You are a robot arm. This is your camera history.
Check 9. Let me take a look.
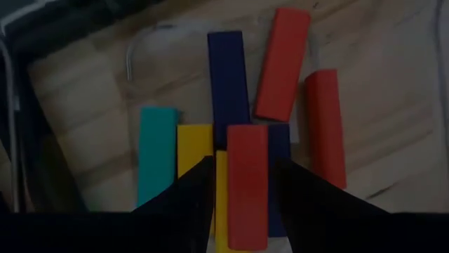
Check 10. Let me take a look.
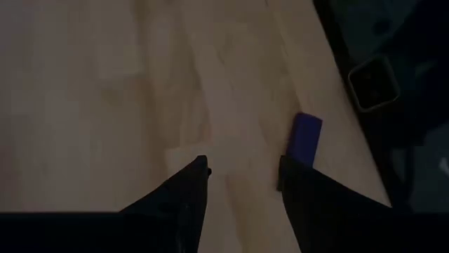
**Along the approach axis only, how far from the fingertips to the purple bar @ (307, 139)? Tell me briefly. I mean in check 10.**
Looks like 98 mm.

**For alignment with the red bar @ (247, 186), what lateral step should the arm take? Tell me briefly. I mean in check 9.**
Looks like 3 mm right.

